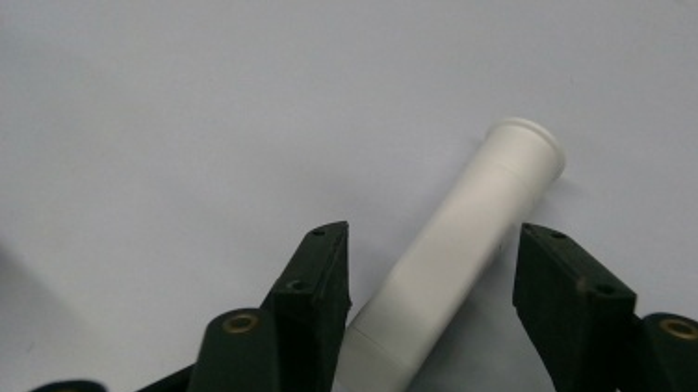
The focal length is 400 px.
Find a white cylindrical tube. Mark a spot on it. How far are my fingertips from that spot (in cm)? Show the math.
Where the fingertips would meet: pixel (424, 253), depth ~ 11.2 cm
White cylindrical tube: pixel (465, 251), depth ~ 10.4 cm
Forward = object depth - fingertip depth = 10.4 - 11.2 = -0.8 cm
Right of the fingertips ~ 1.0 cm
Down from the fingertips ~ -0.1 cm
Straight-line distance = sqrt(forward**2 + right**2 + down**2) = sqrt((-0.8)**2 + 1.0**2 + (-0.1)**2) = 1.3 cm
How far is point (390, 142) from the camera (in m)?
0.148
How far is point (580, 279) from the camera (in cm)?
7.2
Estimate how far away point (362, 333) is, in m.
0.096
